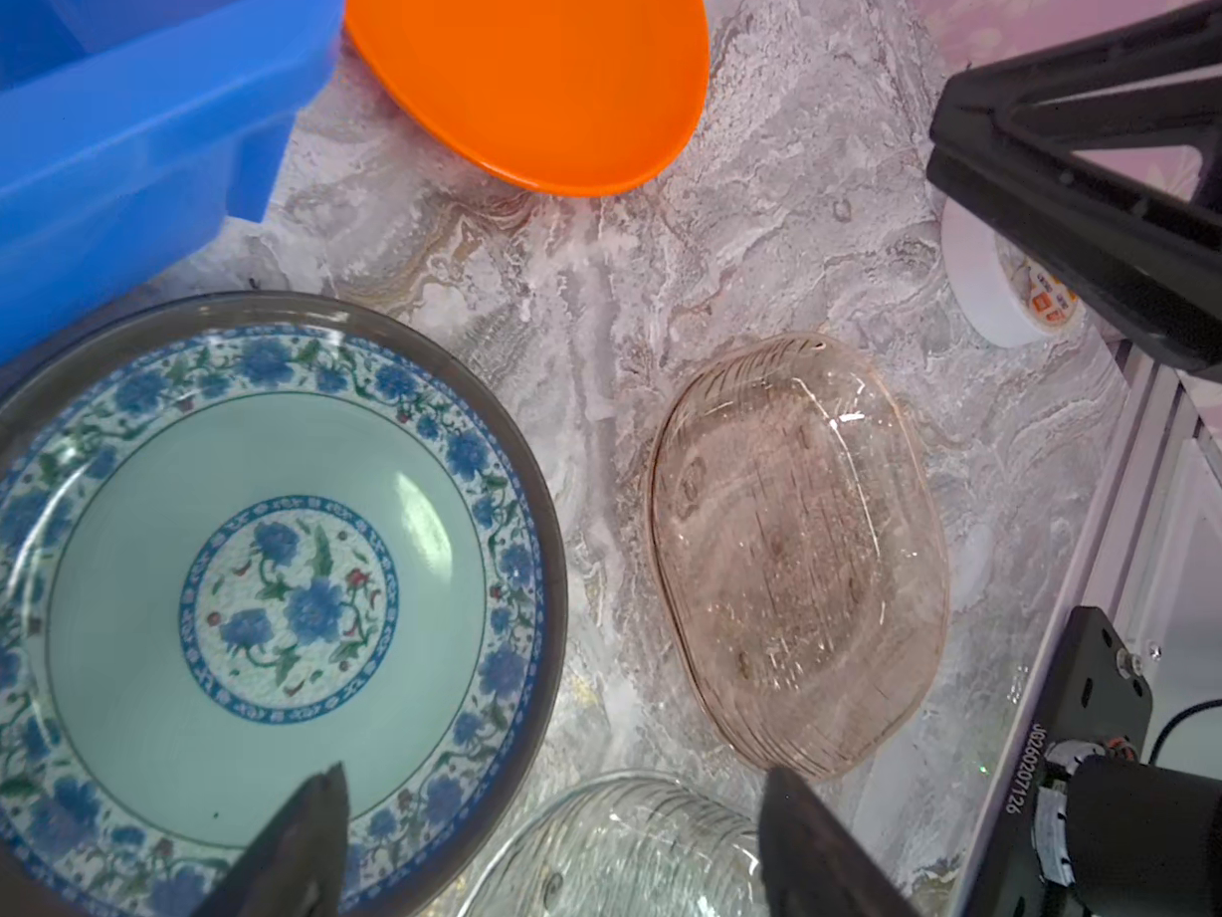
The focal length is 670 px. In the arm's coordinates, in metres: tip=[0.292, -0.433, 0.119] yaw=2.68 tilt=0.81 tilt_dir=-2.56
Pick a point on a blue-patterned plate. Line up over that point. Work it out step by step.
Blue-patterned plate: pixel (246, 590)
Where the gripper would land: (371, 699)
Gap right in the picture ≈ -0.033 m
Gap up in the picture ≈ 0.027 m
Picture right, in the arm's axes = (cos(yaw), sin(yaw)) = (cos(2.68), sin(2.68)) = (-0.895, 0.445)
Picture up, in the arm's axes = (-sin(yaw), cos(yaw)) = (-0.445, -0.895)
Move = gap right × picture right + gap up × picture up = -0.033 × (-0.895, 0.445) + 0.027 × (-0.445, -0.895) = (0.018, -0.039) m
New position = tip + move = (0.292, -0.433) + (0.018, -0.039) = (0.310, -0.472) m
Length of the move = √(0.018² + (-0.039)²) = 0.043 m
Lined up to begin with (within 0.02 m)? 0.043 ≥ 0.02, so no
